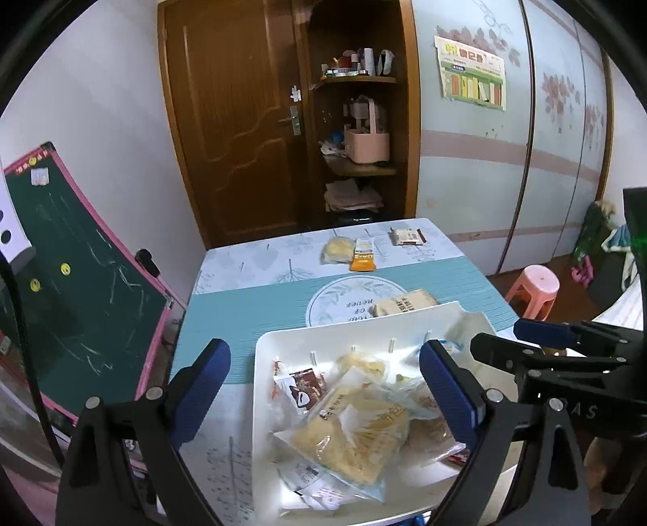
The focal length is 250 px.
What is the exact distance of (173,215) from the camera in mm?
1279

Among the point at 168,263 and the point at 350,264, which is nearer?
the point at 350,264

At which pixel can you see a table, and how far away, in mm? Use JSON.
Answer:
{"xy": [242, 299], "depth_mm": 498}

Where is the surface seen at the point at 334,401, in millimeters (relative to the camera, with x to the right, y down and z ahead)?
(13, 136, 241)

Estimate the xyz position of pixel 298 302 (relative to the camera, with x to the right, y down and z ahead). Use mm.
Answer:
(-45, 54, 479)

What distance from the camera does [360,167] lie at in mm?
1049

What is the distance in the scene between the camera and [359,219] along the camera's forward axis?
1.326 metres

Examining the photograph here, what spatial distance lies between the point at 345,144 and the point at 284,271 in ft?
3.119

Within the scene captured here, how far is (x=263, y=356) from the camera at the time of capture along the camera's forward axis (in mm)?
302

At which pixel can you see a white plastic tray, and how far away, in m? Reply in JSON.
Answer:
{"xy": [364, 331], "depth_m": 0.330}

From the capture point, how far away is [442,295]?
1.486 feet

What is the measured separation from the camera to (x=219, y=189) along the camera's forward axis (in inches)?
59.59

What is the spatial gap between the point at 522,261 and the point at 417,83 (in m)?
1.451

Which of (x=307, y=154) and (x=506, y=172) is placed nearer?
(x=506, y=172)

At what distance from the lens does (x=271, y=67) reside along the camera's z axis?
1064 mm

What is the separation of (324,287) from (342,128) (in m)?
1.254

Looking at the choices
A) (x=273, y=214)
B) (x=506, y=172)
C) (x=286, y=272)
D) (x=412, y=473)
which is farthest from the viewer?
(x=273, y=214)

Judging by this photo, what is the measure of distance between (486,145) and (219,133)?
1504mm

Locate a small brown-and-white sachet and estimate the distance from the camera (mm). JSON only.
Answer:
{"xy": [301, 388], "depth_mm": 282}

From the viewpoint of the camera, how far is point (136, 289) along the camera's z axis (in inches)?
22.70
